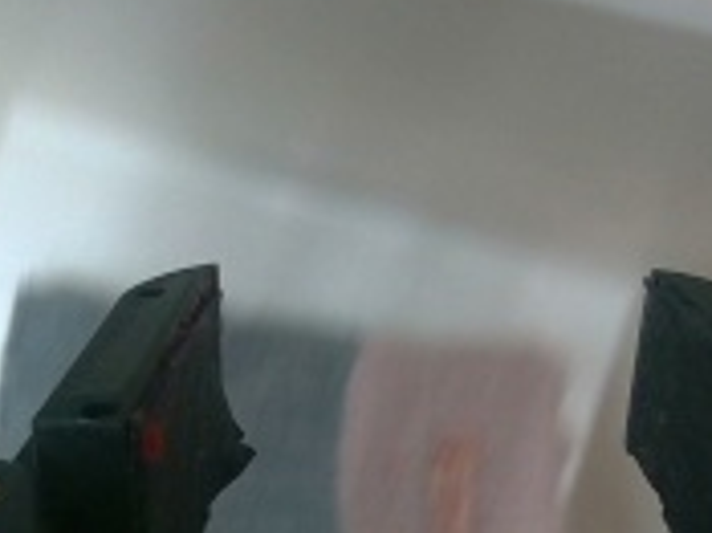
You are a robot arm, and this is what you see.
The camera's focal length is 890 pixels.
<question>Which one is deeper in the image, the spot at (38, 376) or the spot at (339, 63)?</question>
<answer>the spot at (38, 376)</answer>
<question>Estimate the camera's range to the spot at (612, 360). Use inches.</question>
<answer>9.0 inches</answer>
<question>Please report the distance between the lens and the spot at (563, 343). Use inches.</question>
<answer>9.1 inches</answer>
<question>Estimate how far from the lens the spot at (433, 433) is. Use inches.</question>
<answer>9.1 inches</answer>
<question>what's the real distance the spot at (563, 343) to the spot at (433, 433)
Use inches.</question>
<answer>1.6 inches</answer>
<question>Which one is more distant from the lens: the spot at (482, 526) or the spot at (600, 148)?</question>
<answer>the spot at (482, 526)</answer>
